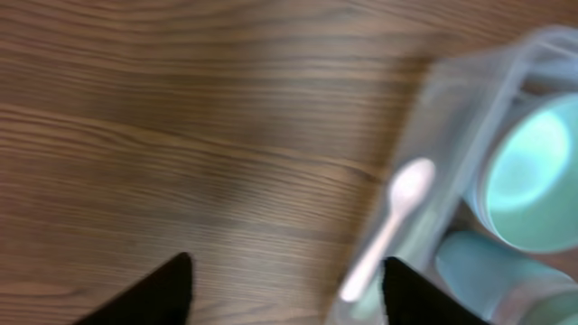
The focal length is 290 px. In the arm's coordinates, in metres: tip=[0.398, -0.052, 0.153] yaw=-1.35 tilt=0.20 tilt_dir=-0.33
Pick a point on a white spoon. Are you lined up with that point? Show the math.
White spoon: at (412, 180)
Spot straight below the gripper: (269, 150)
Offset right in the picture ~ 0.131 m
Offset up in the picture ~ -0.030 m
Picture right, in the arm's axes = (cos(yaw), sin(yaw)) = (cos(-1.35), sin(-1.35)) = (0.219, -0.976)
Picture up, in the arm's axes = (-sin(yaw), cos(yaw)) = (0.976, 0.219)
Move = offset right * picture right + offset up * picture up = 0.131 * (0.219, -0.976) + (-0.030) * (0.976, 0.219) = (-0.001, -0.134) m
Target = tip + move = (0.398, -0.052) + (-0.001, -0.134) = (0.397, -0.186) m
Length of the move = sqrt((-0.001)**2 + (-0.134)**2) = 0.134 m
Lined up (within 0.02 m)? 0.134 >= 0.02, so no
